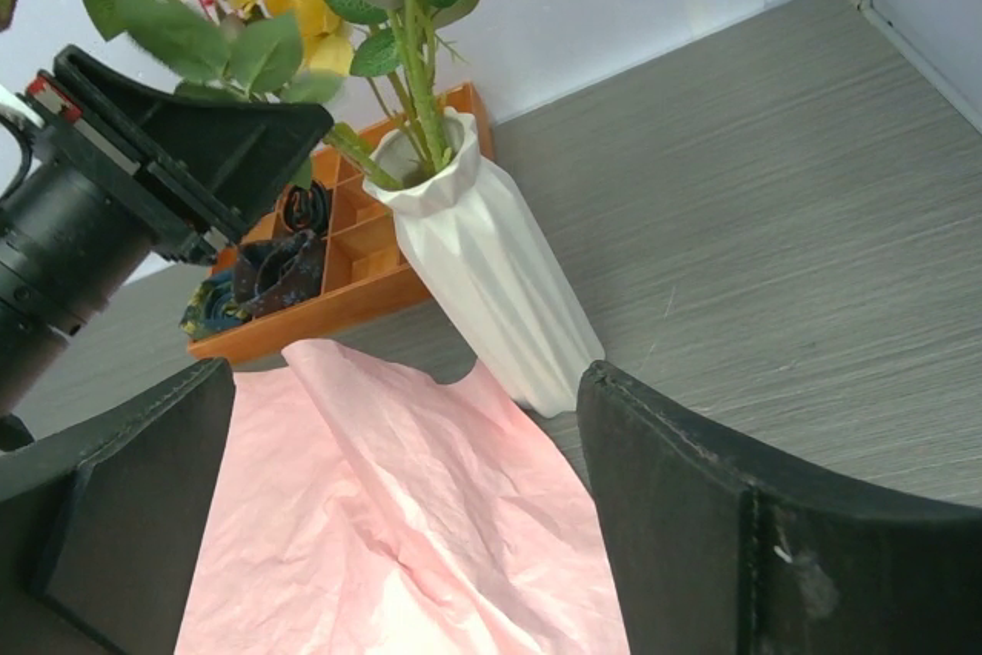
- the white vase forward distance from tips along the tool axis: 17.6 cm
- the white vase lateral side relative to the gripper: right
